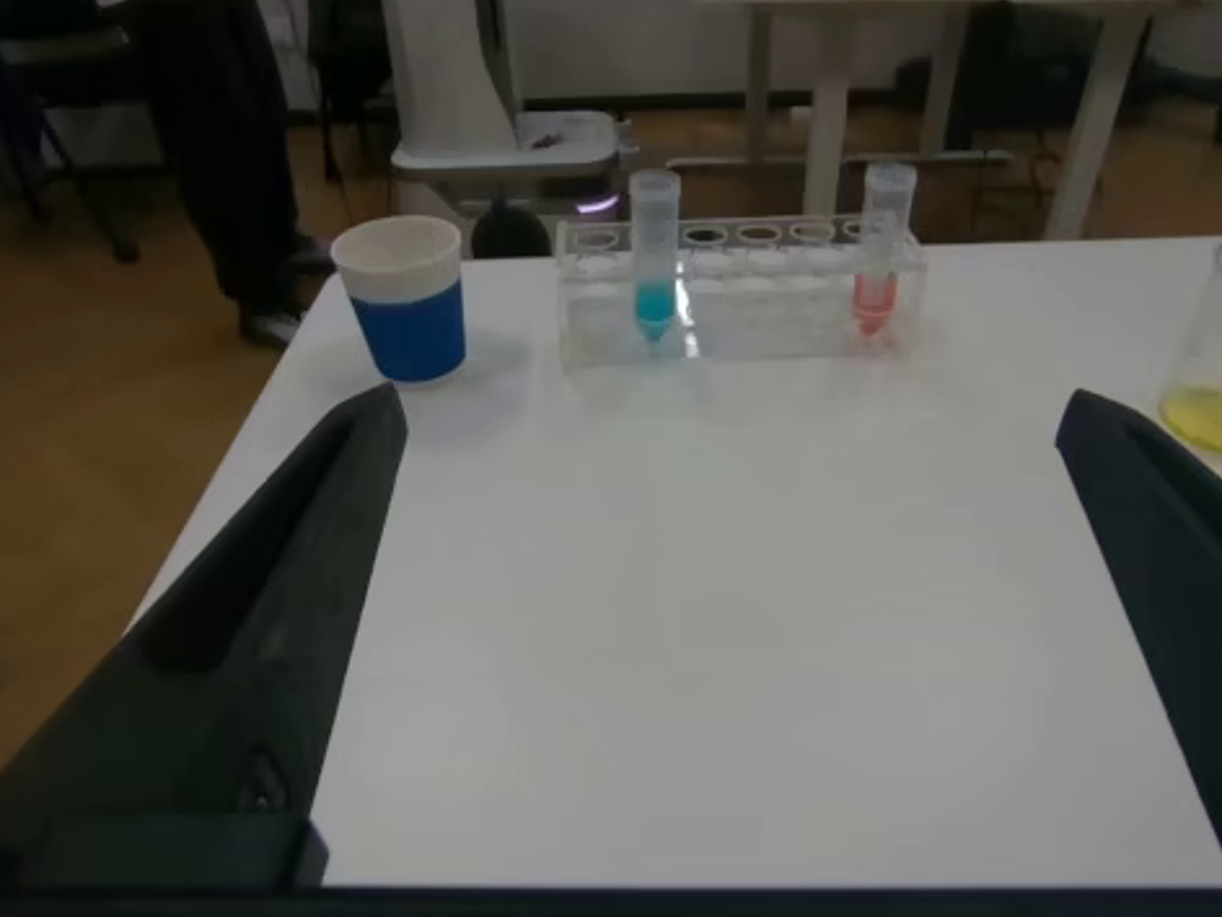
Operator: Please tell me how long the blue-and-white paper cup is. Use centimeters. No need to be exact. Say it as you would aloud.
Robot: Ten centimetres
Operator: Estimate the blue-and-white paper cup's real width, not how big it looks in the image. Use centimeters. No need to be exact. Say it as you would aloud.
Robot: Six centimetres
